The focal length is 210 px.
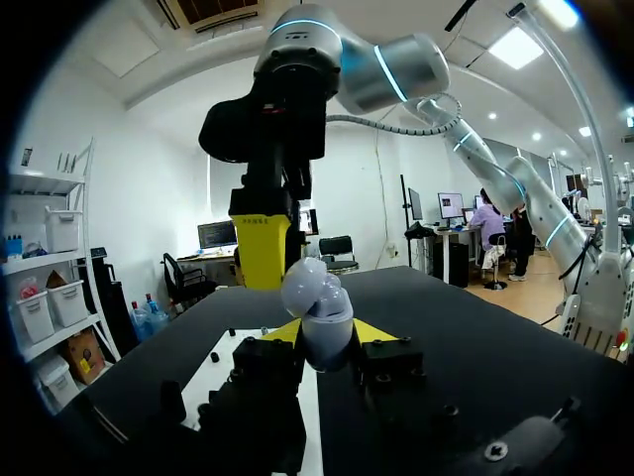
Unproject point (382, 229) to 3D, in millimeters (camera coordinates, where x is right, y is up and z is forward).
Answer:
(813, 182, 2958)

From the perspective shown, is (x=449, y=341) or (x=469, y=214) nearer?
(x=449, y=341)

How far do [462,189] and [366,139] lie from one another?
1.79 metres

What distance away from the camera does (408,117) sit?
2702mm

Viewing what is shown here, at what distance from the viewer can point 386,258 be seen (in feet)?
9.79

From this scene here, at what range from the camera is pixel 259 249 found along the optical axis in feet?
0.32

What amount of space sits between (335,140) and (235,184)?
5.327ft

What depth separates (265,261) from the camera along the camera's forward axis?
100 mm

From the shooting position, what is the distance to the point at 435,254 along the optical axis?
8.161 feet

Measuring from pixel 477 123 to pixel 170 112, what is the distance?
179.25 inches

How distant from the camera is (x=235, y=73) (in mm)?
1421

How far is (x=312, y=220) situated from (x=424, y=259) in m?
1.61

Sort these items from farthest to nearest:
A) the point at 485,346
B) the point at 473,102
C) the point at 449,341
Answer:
the point at 473,102 → the point at 449,341 → the point at 485,346

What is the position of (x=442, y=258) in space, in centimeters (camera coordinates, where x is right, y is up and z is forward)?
(144.0, -20.2, 232.2)

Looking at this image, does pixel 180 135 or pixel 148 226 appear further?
pixel 180 135

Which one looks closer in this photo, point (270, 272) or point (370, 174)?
point (270, 272)

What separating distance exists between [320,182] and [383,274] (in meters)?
2.44

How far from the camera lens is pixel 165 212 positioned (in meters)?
2.06

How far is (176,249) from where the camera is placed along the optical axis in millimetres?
2236

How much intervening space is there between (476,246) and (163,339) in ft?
11.84

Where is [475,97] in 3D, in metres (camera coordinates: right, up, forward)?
(2.003, 1.953, 1.763)

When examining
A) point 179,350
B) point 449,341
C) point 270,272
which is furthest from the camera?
point 179,350

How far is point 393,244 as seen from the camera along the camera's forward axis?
9.763 feet
